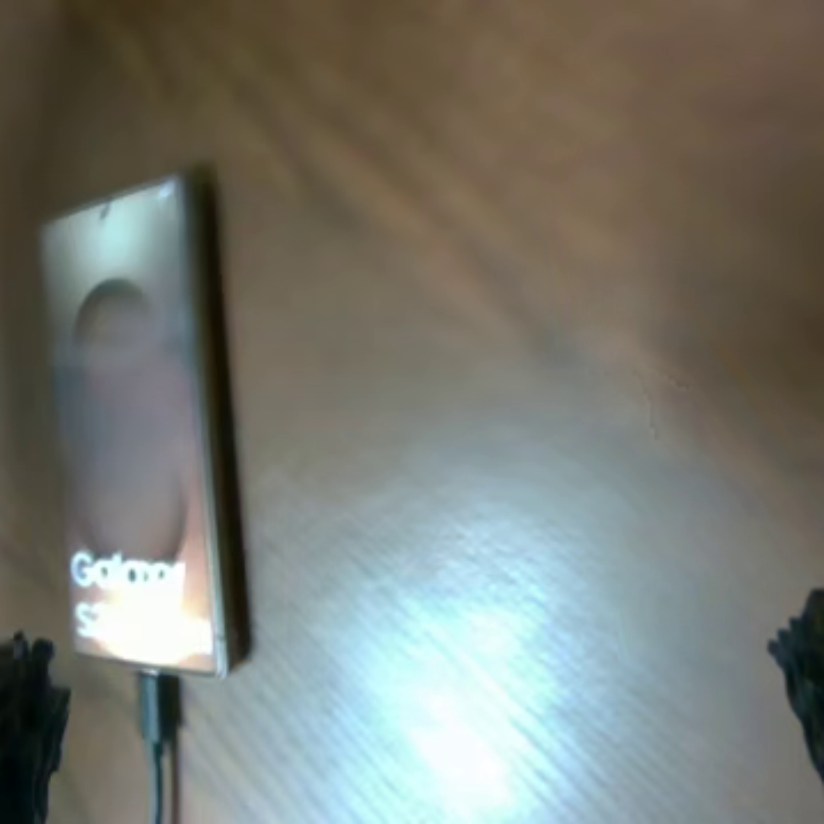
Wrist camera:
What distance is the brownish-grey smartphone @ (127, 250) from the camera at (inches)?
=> Looks like 9.8 in.
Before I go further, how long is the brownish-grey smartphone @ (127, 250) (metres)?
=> close to 0.161 m
